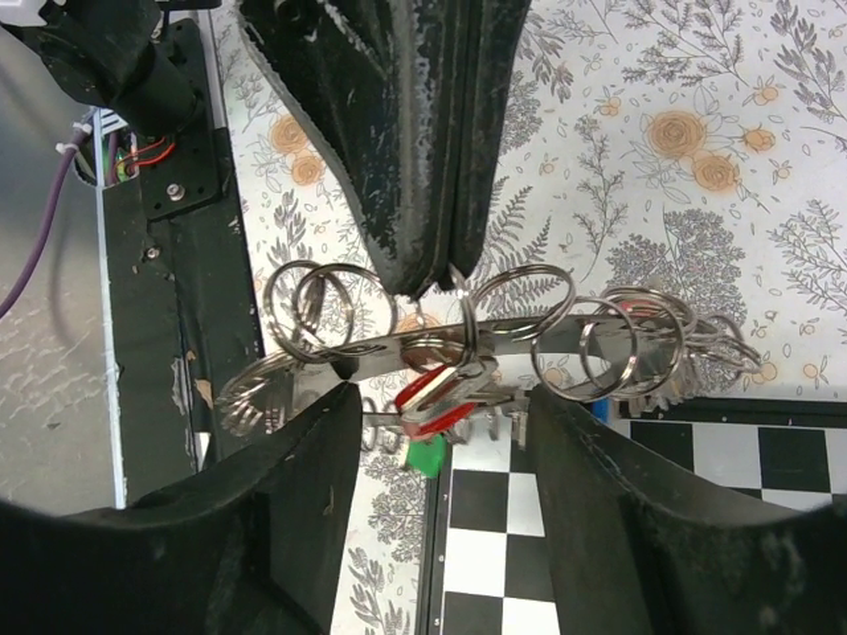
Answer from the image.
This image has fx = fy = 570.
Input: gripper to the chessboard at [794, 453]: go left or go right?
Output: right
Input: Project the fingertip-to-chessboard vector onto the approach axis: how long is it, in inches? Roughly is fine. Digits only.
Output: 3
